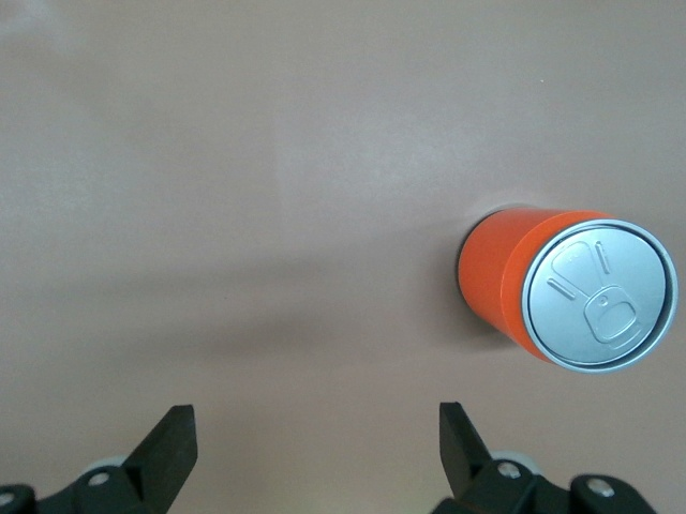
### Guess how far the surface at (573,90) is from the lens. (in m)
0.597 m

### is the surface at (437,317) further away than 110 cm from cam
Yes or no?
no

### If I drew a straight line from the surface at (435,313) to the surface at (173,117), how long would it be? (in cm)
48.4 cm

